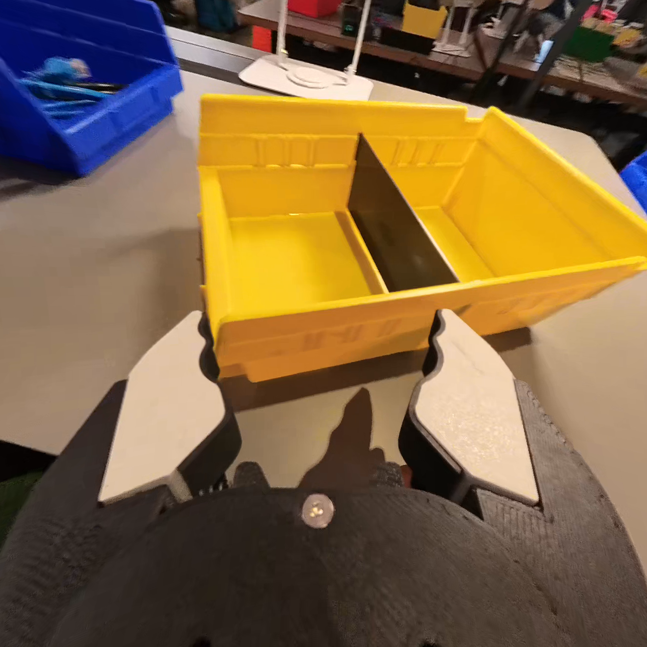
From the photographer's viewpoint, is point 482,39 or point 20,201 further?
point 482,39

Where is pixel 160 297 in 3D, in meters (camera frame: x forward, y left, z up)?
(0.227, 0.136, 0.022)

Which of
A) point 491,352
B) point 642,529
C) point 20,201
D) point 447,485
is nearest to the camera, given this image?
point 447,485

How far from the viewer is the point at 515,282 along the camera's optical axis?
14.8 cm

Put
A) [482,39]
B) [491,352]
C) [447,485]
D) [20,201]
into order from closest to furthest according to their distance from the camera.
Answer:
1. [447,485]
2. [491,352]
3. [20,201]
4. [482,39]

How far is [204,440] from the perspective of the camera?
0.217 ft

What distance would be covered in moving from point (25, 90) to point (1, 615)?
358mm

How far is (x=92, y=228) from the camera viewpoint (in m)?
0.26

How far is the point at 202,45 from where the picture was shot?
1.778 feet

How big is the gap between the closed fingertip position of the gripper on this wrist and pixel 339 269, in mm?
126

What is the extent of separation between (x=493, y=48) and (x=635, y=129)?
2.815 ft

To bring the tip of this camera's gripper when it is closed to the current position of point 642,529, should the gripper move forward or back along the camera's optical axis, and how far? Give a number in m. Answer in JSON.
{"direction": "forward", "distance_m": 0.037}

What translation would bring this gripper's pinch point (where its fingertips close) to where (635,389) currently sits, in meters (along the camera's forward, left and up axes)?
(0.096, -0.277, -0.067)

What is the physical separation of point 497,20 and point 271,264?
232.2cm

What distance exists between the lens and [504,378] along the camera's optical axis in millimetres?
84

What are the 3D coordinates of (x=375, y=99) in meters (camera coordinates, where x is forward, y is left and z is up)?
(0.513, -0.098, 0.422)

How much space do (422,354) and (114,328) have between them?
24.6cm

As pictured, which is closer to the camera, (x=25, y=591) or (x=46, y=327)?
(x=25, y=591)

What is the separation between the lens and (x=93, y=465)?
6.1cm

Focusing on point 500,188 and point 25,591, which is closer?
point 25,591

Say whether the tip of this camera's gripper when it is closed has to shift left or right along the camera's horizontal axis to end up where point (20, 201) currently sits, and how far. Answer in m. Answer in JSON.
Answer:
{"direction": "left", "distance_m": 0.292}

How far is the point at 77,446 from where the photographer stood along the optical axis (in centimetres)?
6.5

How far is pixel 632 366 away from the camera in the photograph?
0.830ft

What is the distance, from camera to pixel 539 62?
1.32 meters

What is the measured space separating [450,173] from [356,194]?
0.388ft

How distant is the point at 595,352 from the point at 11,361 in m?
0.47

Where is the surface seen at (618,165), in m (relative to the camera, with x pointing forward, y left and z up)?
(1.704, -1.855, 0.993)
